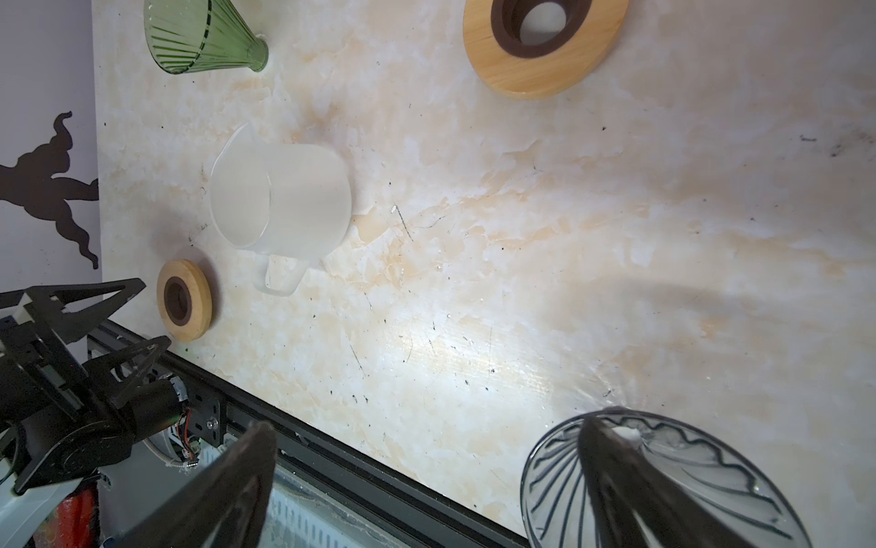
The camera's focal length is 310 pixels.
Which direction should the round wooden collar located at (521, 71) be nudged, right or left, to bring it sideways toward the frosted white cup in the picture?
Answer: Left.
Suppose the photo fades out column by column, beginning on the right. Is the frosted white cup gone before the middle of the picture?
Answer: No.
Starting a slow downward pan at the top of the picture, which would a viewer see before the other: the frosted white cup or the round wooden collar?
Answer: The round wooden collar.
